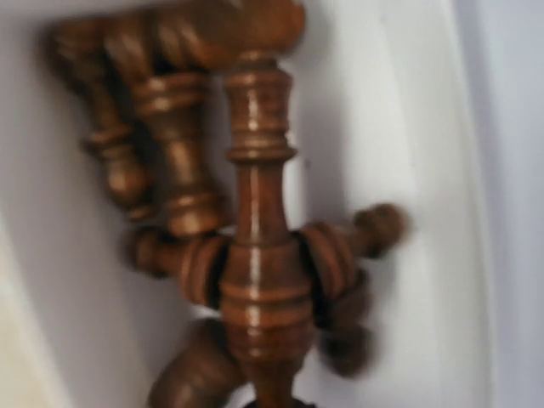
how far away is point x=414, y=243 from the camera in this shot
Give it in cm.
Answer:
9.9
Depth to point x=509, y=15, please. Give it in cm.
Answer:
9.0
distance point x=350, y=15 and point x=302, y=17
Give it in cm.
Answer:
1.7
